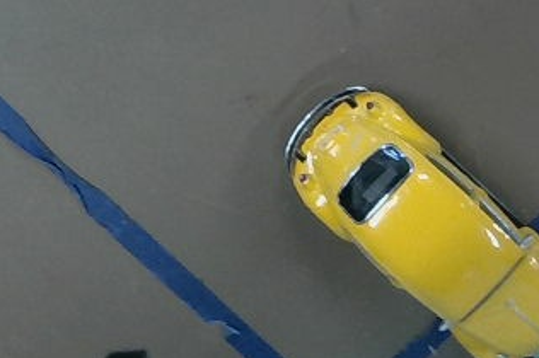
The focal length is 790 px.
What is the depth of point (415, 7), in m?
0.28
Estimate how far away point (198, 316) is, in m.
0.29
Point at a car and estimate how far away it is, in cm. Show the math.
Location: (376, 178)
Opposite edges: (389, 277), (477, 182)
Apparent size = sqrt((477 - 389)**2 + (277 - 182)**2) = 129 px
Physical size ~ 4.4 cm
Distance = focal length * physical size / apparent size = 790 * 4.4 / 129 = 26.9 cm
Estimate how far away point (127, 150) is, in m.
0.28
